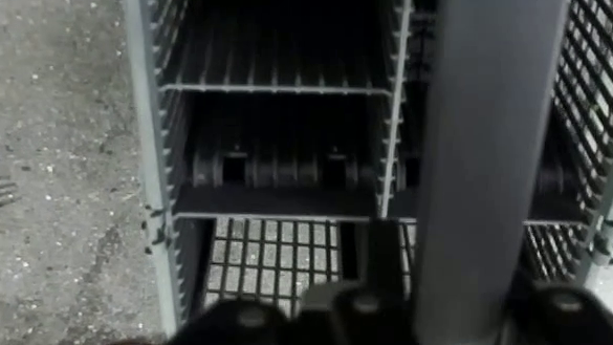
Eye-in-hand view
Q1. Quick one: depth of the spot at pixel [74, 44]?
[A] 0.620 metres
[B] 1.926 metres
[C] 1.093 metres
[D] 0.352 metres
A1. D

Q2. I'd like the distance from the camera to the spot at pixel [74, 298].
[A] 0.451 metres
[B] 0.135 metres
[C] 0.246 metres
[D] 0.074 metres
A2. A

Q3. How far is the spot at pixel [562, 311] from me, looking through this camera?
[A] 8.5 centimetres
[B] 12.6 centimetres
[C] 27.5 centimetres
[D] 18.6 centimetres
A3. B

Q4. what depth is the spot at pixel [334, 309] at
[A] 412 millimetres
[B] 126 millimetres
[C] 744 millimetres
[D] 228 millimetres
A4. B

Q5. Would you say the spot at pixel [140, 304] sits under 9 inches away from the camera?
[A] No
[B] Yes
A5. A

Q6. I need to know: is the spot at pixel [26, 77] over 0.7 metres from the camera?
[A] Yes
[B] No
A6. B

